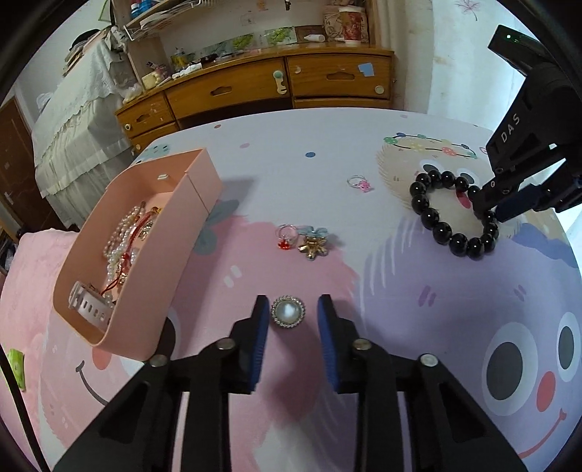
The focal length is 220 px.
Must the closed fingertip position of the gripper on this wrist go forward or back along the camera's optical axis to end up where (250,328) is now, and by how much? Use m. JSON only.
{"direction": "back", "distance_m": 0.041}

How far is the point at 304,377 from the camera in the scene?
106 mm

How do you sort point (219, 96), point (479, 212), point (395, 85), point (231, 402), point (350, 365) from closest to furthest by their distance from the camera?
point (350, 365), point (231, 402), point (479, 212), point (395, 85), point (219, 96)

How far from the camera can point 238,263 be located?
0.510 feet

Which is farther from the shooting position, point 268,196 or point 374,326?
point 268,196

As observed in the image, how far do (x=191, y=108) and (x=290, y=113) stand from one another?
0.643 m

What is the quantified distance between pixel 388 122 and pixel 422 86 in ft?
0.936

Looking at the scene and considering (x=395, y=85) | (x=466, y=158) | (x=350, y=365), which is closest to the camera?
(x=350, y=365)

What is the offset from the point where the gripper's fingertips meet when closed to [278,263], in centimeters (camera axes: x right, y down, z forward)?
(-0.7, -2.4, 2.0)

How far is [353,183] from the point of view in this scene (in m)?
0.184

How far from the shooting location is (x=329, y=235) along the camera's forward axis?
0.157 m

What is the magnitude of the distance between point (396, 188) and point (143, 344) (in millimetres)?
228

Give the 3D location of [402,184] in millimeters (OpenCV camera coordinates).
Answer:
(100, -55, 176)

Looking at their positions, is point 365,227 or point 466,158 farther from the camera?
point 466,158

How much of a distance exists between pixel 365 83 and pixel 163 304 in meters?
0.767

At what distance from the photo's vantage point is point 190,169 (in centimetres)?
15.5

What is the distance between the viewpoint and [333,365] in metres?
0.073

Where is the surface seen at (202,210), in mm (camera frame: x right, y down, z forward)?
(-74, -31, 179)

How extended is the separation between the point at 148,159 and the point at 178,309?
0.298 meters

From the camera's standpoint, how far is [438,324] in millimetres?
107

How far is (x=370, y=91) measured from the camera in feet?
1.845

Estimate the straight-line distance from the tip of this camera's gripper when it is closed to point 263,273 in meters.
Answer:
0.029

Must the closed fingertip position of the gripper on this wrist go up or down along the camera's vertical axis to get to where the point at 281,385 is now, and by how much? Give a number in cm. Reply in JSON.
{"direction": "down", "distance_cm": 4.1}

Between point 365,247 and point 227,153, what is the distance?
20.1 centimetres

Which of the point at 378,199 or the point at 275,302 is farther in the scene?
the point at 378,199

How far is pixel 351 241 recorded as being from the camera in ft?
0.496

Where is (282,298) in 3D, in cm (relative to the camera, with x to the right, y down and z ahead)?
(-0.5, 3.2, 13.3)
